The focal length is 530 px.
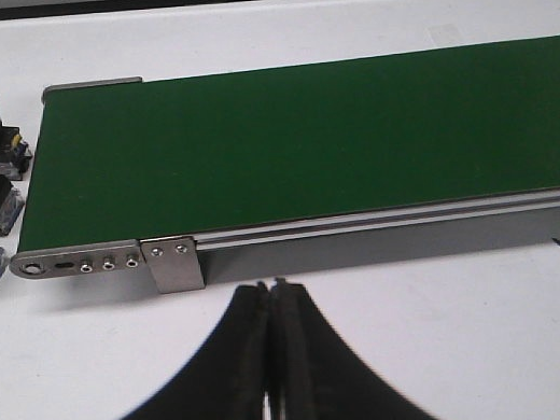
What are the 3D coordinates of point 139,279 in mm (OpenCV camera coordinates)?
(-105, 52, 396)

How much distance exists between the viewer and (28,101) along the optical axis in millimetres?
507

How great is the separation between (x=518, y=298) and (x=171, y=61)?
1.263ft

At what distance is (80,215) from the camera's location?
344mm

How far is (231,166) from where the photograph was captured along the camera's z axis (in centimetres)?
36.7

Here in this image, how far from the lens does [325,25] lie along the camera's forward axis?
0.570 metres

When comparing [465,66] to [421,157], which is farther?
[465,66]

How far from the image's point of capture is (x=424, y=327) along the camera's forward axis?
37.2 centimetres

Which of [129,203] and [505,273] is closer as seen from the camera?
[129,203]

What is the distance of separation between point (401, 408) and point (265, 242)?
11.27 inches

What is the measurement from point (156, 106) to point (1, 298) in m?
0.183

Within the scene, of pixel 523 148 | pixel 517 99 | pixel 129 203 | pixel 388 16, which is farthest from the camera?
pixel 388 16

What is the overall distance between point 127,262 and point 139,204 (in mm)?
39

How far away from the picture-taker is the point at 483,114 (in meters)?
0.392

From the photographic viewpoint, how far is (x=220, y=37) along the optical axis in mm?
560

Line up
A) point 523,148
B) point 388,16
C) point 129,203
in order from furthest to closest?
point 388,16, point 523,148, point 129,203

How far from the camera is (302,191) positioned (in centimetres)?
35.4

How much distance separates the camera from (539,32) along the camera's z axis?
0.559 m

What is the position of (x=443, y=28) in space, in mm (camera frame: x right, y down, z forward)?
(173, -193, 564)

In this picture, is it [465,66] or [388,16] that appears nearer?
[465,66]

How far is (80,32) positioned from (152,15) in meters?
0.080

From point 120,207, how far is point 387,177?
18.0cm

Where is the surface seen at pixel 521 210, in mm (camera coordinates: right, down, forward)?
(163, 0, 363)
